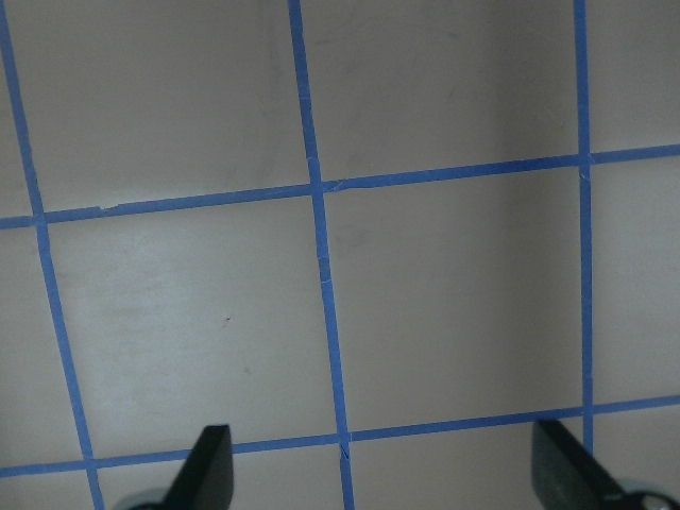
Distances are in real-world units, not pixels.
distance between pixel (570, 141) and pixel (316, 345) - 29.1 cm.
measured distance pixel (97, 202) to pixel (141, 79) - 11.3 cm.
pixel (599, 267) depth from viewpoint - 45.2 cm.
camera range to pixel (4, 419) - 45.7 cm.
